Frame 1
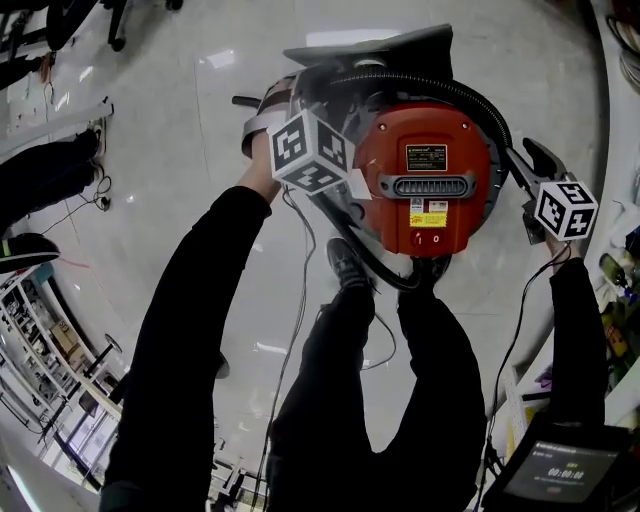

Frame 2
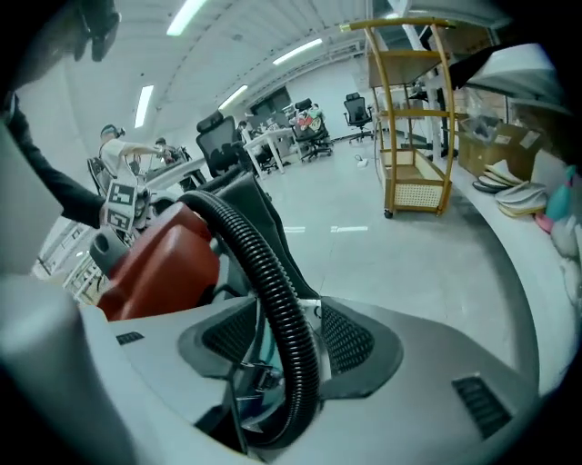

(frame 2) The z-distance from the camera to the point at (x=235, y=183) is 26 cm.
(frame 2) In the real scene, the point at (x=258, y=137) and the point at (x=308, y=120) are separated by 96 cm, point to point.
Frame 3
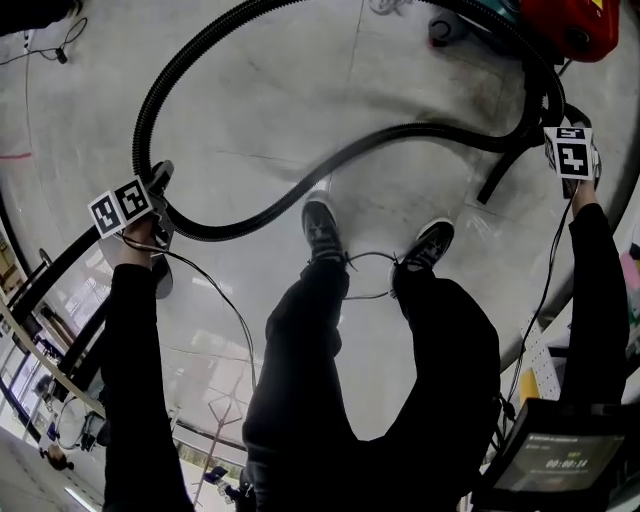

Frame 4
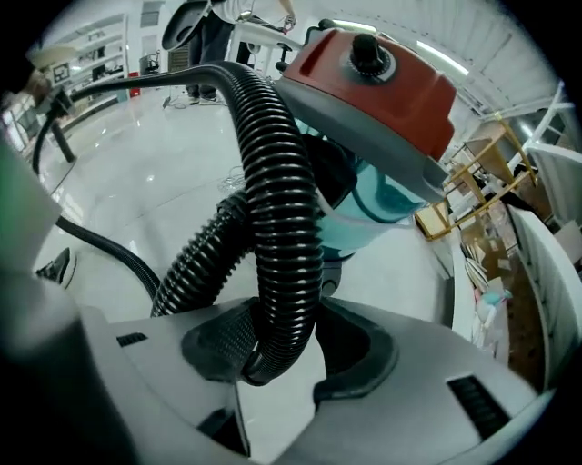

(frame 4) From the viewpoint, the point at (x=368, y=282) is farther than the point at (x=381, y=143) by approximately 31 cm.
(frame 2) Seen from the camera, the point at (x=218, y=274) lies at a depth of 13 cm.
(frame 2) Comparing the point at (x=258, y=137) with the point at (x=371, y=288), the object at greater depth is the point at (x=258, y=137).
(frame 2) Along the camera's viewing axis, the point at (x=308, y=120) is 206 cm out.
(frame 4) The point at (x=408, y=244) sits 56 cm from the camera.
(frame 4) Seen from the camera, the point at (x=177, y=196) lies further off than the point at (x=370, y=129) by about 28 cm.
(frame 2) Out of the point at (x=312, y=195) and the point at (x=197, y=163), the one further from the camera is the point at (x=197, y=163).
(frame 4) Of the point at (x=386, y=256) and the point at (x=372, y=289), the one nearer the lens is the point at (x=372, y=289).
